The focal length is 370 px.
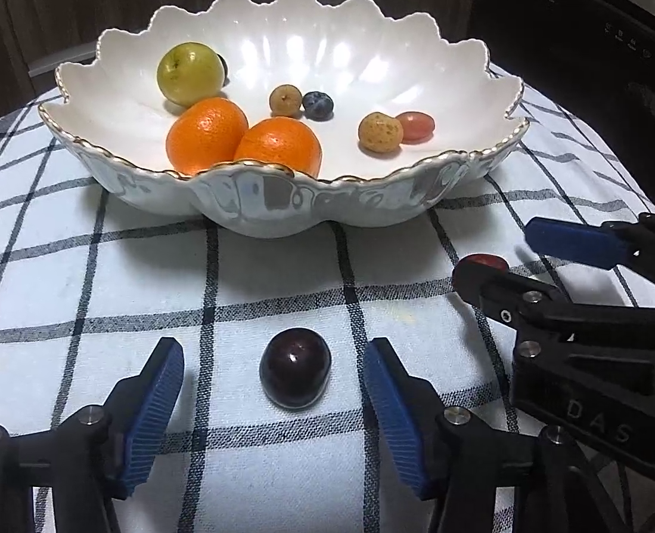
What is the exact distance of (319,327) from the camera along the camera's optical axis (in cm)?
14.9

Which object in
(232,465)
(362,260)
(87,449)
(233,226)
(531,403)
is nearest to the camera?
(87,449)

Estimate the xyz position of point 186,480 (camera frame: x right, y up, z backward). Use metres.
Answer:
(-0.045, -0.075, -0.104)

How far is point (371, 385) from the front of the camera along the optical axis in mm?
114

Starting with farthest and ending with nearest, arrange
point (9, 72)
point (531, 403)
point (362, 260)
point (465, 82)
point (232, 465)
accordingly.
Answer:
1. point (9, 72)
2. point (465, 82)
3. point (362, 260)
4. point (232, 465)
5. point (531, 403)

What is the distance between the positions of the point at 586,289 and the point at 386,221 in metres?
0.131

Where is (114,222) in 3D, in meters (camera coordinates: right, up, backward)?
(-0.112, 0.023, -0.170)

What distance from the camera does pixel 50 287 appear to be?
14.1 centimetres

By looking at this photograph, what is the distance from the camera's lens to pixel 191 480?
0.104 meters

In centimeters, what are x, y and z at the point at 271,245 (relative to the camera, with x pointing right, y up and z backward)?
(-2.7, 1.0, -17.3)

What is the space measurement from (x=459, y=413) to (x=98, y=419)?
0.085 meters

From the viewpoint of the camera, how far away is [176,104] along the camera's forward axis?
0.232 meters

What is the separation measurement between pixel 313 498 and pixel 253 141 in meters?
0.143

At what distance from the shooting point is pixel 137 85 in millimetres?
216

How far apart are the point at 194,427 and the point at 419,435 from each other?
8.3 cm

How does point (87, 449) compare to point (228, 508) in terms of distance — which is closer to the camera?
point (87, 449)

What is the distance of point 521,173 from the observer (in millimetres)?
228

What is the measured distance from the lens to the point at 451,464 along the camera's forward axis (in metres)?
0.067

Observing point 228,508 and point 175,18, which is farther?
point 175,18

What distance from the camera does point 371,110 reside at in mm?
251

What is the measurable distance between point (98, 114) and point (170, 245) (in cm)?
10.2

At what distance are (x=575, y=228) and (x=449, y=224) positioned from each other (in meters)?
0.071
